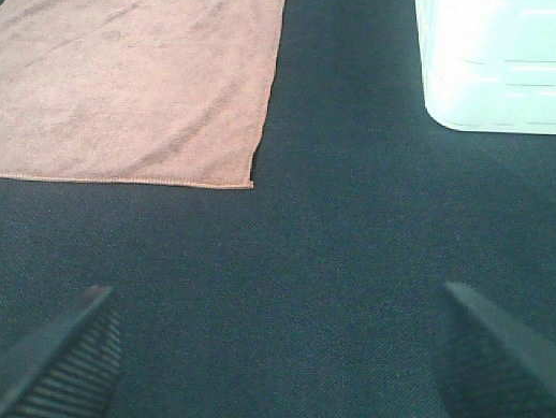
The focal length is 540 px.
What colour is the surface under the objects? The surface is a very dark blue-black.
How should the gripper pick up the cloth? Pinch it gently by a corner or edge and lift slowly so it doesn't snag or drag.
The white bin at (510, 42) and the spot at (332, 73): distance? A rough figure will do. 172 mm
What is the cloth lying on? The dark table surface.
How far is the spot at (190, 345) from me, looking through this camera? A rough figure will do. 361 mm
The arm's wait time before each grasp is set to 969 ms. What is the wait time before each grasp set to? 969 ms
